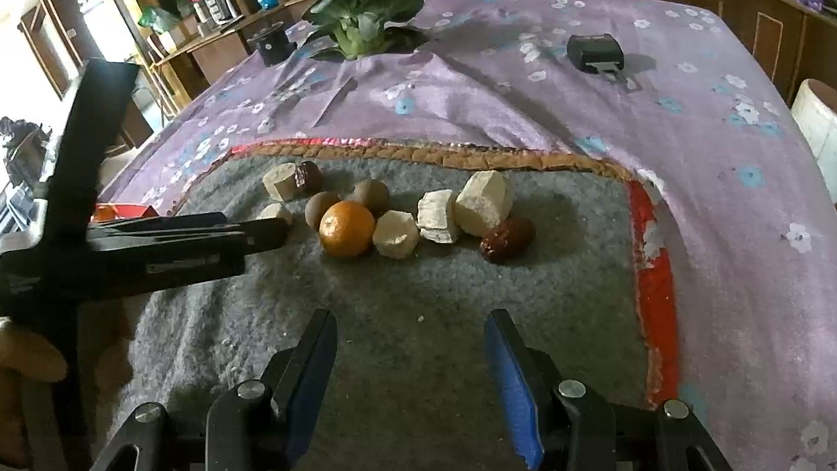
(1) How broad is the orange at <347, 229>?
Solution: roughly 0.032 m
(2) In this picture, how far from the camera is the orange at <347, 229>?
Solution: roughly 0.202 m
